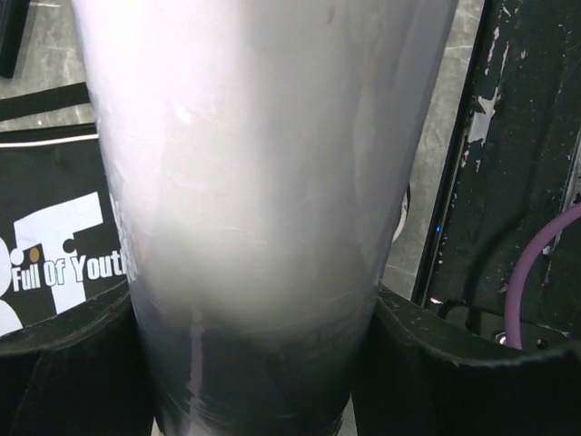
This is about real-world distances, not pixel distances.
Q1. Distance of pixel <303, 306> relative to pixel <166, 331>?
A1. 2.9cm

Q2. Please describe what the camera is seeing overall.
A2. A large, shiny whitish-grey object fills the middle of the view, with dark gripper parts on either side of it at the bottom. Behind it is a grey surface, with a black item bearing white lettering on the left. On the right is a worn black surface with a purple cord or tube curving over it.

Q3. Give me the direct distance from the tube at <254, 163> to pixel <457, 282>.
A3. 23.0cm

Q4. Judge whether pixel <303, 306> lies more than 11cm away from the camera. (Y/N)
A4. N

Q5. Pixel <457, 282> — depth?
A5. 25.3cm

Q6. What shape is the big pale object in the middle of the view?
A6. It is roughly cylindrical, narrowing toward the bottom of the picture.

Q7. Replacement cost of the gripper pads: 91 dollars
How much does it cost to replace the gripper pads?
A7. 91 dollars

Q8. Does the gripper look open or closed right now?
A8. The dark jaws at the bottom are apart, with the large pale object between them, so it is not fully closed.

